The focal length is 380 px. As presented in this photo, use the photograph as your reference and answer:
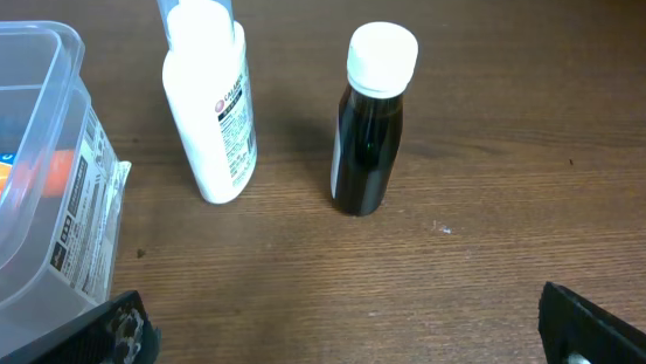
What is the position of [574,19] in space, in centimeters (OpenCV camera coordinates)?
(27.1, -17.5, 39.7)

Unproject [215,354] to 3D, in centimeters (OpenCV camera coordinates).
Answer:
(-5.3, 8.5, 19.0)

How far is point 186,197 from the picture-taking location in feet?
0.80

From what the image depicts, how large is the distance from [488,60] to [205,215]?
0.28 m

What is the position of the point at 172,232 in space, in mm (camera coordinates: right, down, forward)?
(-90, 30, 228)

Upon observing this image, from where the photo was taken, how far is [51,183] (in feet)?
0.51

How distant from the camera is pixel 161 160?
25.8cm

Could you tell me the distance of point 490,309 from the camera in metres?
0.21

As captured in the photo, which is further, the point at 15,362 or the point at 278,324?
the point at 278,324

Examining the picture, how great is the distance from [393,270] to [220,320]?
0.10m

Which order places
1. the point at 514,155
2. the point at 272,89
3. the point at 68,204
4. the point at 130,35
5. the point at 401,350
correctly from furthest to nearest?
the point at 130,35, the point at 272,89, the point at 514,155, the point at 401,350, the point at 68,204

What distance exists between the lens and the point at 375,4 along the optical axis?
1.290 feet

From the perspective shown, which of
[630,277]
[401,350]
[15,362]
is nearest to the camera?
[15,362]

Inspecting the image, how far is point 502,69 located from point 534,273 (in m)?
0.20

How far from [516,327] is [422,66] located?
224mm

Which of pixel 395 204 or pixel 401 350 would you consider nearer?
pixel 401 350

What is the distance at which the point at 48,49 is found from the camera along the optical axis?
194 millimetres

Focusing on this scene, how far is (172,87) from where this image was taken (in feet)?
0.55

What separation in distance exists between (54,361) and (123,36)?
34.5cm

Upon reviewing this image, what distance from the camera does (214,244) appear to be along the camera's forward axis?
22.5 centimetres

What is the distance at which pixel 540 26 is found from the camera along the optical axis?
38.5 cm

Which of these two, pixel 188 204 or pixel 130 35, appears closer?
pixel 188 204
